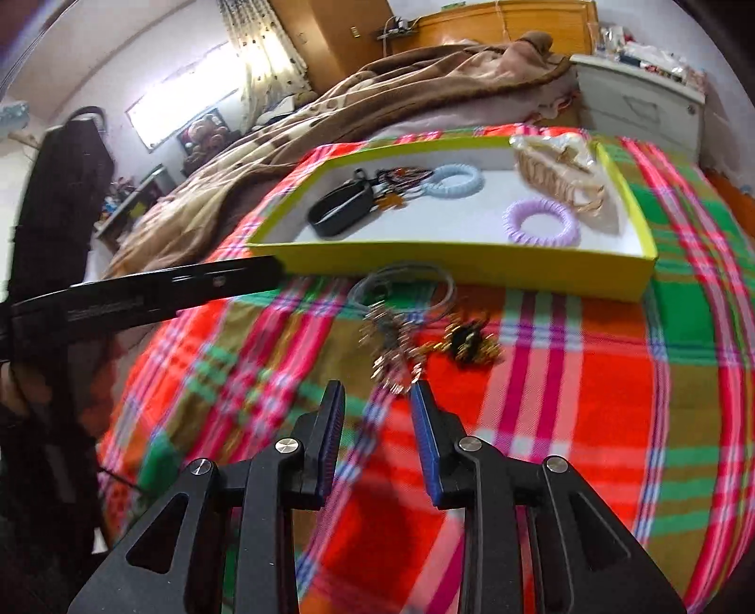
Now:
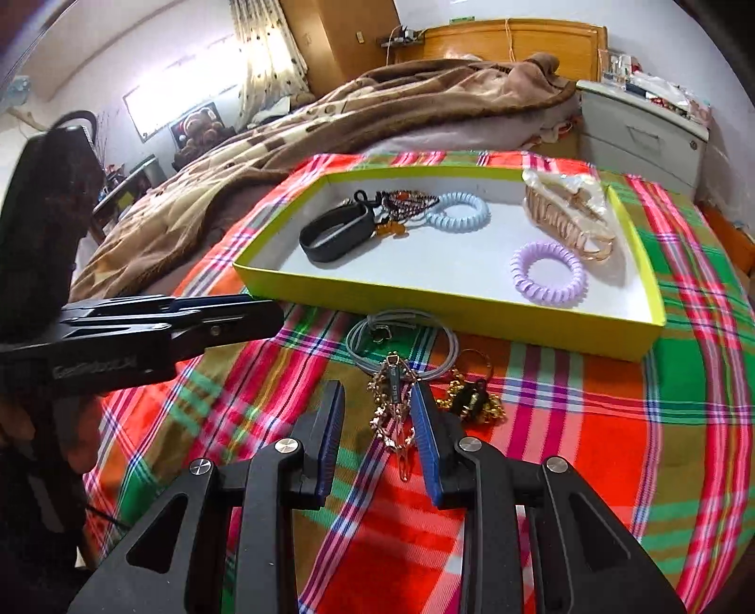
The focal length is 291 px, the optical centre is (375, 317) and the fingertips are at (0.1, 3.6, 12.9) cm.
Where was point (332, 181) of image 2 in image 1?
[335, 165]
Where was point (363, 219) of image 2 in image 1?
[363, 194]
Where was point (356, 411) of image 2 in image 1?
[360, 360]
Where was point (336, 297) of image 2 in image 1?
[341, 261]
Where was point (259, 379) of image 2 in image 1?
[271, 344]
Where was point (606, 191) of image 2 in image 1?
[593, 148]
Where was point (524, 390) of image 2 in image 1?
[520, 331]
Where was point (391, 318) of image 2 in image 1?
[392, 272]
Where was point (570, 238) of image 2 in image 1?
[560, 192]
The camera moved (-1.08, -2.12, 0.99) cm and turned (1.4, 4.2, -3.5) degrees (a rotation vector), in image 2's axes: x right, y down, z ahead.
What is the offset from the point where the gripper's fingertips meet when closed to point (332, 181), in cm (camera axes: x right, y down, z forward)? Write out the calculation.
Match in image 1: (335, 165)
Lens distortion: too large to triangulate
Depth: about 28.1 cm
Right of the camera: about -4.6 cm
Down from the camera: about -14.4 cm
Offset = (right, down, depth) - fingertips = (-4.6, -14.4, 28.1) - (0.1, 3.6, 12.9) = (-4.7, -18.0, 15.2) cm
If I closed now, would that point be between the fingertips? no
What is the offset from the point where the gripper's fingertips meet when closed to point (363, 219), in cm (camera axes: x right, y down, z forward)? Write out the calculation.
Match in image 1: (363, 194)
Lens distortion: too large to triangulate
Depth: about 21.5 cm
Right of the camera: about -1.0 cm
Down from the camera: about -7.5 cm
Offset = (right, down, depth) - fingertips = (-1.0, -7.5, 21.5) - (0.1, 3.6, 12.9) = (-1.1, -11.1, 8.6) cm
If I closed now, would that point be between the fingertips? no
